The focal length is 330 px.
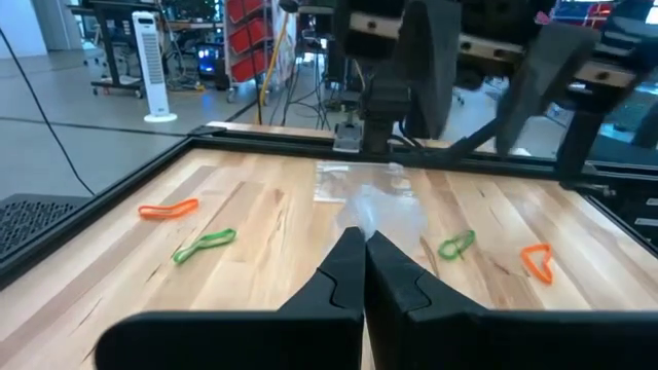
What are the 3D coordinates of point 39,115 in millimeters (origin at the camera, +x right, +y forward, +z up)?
(-2740, 3091, 683)

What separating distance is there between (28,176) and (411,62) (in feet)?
8.882

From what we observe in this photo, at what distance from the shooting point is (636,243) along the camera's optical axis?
460 millimetres

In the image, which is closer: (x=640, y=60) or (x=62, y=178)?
(x=640, y=60)

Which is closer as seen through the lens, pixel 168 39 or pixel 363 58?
pixel 363 58

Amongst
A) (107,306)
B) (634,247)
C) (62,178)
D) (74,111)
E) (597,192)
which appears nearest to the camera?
(107,306)

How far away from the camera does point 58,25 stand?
464.0 cm

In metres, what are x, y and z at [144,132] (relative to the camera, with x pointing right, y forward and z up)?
(-1.645, 2.908, 0.495)

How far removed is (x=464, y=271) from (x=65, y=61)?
239.34 inches

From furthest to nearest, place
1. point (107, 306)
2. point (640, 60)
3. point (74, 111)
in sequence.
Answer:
point (74, 111) → point (107, 306) → point (640, 60)

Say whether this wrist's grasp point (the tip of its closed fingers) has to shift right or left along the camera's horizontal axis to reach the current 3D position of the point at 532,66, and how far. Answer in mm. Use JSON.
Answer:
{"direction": "right", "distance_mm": 99}

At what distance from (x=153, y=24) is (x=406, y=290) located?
3595 mm

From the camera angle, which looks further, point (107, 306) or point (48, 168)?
point (48, 168)

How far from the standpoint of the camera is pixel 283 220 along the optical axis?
457 mm

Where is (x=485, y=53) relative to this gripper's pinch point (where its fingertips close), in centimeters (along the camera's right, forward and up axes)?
(8.6, 9.7, 10.3)

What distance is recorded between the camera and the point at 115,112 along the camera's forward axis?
3.391m

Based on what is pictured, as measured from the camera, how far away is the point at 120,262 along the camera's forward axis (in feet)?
1.189

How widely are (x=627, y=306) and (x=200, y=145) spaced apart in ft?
2.277

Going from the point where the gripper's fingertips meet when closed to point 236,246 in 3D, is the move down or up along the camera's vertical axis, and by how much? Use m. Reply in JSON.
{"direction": "down", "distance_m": 0.050}

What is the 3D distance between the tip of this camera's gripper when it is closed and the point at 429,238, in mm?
350

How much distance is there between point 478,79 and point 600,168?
590mm

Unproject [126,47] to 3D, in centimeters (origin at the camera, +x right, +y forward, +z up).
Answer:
(-236.9, 381.4, 162.6)

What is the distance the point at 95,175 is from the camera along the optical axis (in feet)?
7.025

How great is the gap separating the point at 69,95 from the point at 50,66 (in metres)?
1.054

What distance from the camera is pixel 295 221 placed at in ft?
1.497

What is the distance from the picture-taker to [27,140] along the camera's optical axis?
2.583 meters

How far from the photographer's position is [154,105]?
3203 millimetres
